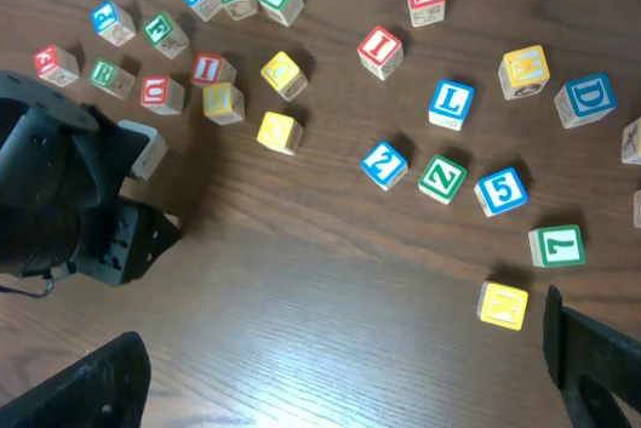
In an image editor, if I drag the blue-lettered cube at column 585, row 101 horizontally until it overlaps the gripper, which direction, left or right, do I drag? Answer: left
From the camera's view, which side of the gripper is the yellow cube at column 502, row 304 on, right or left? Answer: right
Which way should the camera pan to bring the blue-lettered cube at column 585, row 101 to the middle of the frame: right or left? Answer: right
